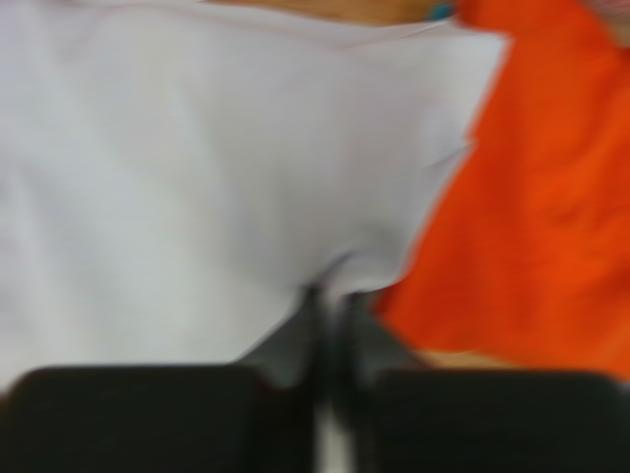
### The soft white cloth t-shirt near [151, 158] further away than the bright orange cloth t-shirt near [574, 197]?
no

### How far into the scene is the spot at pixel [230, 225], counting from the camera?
18.6 centimeters

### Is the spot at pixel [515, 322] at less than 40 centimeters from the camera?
yes

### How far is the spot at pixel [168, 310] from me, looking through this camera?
20.5 centimeters

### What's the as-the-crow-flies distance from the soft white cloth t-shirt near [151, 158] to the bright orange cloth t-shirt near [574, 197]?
23.1 centimeters

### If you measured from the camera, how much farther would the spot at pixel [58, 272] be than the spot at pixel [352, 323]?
9.8 centimeters

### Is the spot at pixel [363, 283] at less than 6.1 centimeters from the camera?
no

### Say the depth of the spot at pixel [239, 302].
19.7 centimeters

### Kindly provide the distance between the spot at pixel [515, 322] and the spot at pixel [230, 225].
17.7 centimeters

